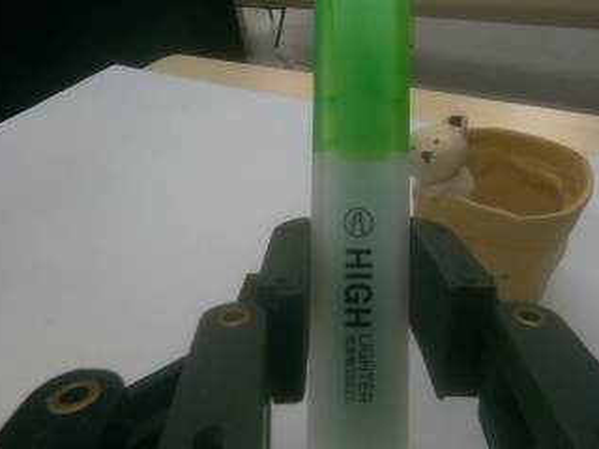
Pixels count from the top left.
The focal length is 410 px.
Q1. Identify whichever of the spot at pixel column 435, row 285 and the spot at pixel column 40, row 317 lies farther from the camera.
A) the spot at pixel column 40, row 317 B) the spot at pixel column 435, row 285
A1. A) the spot at pixel column 40, row 317

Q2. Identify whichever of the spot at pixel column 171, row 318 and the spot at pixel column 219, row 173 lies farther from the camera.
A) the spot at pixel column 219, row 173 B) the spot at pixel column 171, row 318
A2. A) the spot at pixel column 219, row 173

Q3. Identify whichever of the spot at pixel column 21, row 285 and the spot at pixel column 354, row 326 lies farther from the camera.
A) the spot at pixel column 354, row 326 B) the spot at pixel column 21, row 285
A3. B) the spot at pixel column 21, row 285

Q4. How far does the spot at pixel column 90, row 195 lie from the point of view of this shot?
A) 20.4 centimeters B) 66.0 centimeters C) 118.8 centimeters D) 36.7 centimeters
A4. D) 36.7 centimeters

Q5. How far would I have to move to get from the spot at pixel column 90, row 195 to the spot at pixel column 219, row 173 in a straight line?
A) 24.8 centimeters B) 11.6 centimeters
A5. B) 11.6 centimeters

